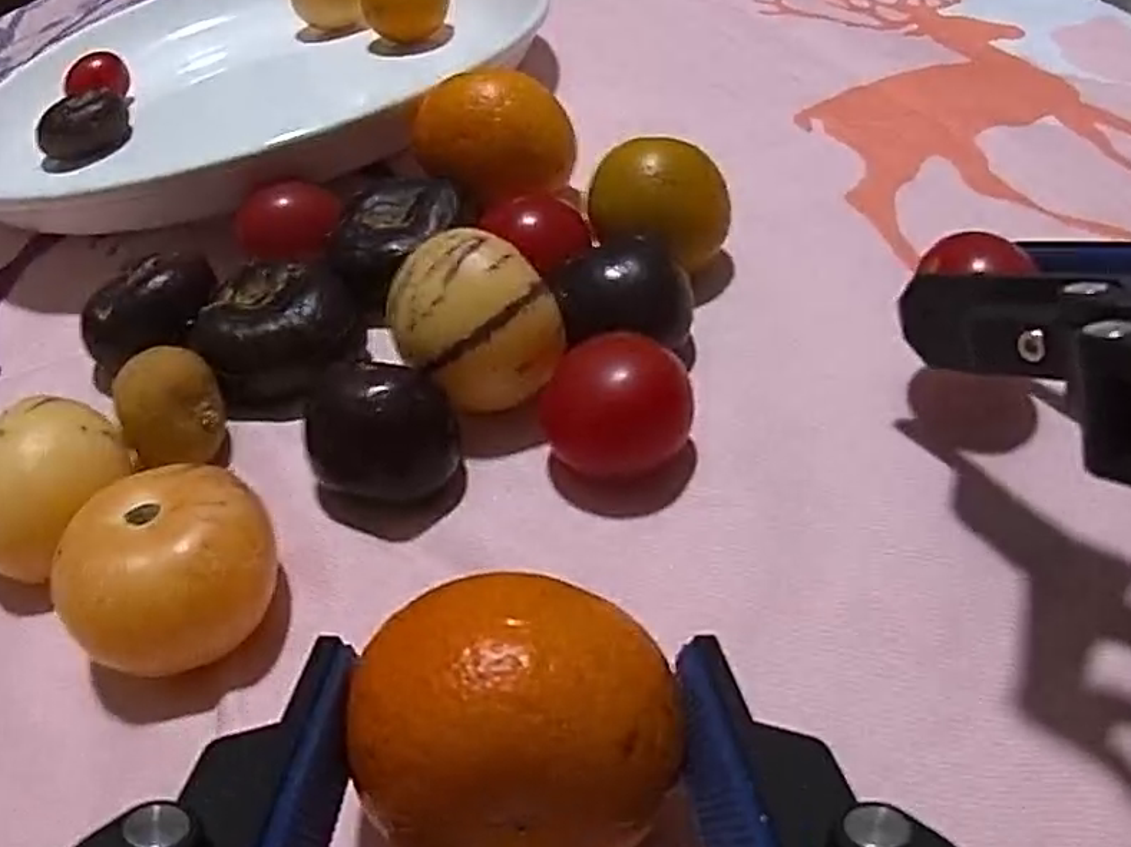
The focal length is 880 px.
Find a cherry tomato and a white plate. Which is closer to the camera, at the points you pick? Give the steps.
Cherry tomato: pixel (617, 402), depth: about 16.7 cm
White plate: pixel (242, 98), depth: about 34.2 cm
Compare the depths: 16.7 < 34.2
Answer: cherry tomato
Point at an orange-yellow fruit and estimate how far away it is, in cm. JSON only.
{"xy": [513, 705], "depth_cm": 10.0}
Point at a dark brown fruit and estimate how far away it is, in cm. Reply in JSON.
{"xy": [275, 324], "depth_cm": 20.2}
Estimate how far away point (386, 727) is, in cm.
10.3
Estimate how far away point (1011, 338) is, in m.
0.132
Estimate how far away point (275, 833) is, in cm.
7.8
